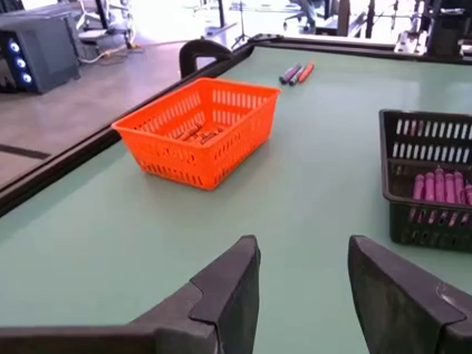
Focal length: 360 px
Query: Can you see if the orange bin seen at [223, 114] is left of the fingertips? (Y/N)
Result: Y
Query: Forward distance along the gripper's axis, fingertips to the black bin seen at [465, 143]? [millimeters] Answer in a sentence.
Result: In the pointing direction, the distance still to close between the jaws and the black bin seen at [465, 143] is 271 mm.
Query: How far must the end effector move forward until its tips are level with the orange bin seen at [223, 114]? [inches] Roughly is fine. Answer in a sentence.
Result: In the gripper's forward direction, the gap from the tips to the orange bin seen at [223, 114] measures 15 in.
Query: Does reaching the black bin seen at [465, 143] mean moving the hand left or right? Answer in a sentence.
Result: In the photo, the black bin seen at [465, 143] is found to the right of the gripper.
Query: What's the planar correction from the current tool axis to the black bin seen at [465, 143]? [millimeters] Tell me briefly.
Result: It's 192 mm right and 26 mm down.
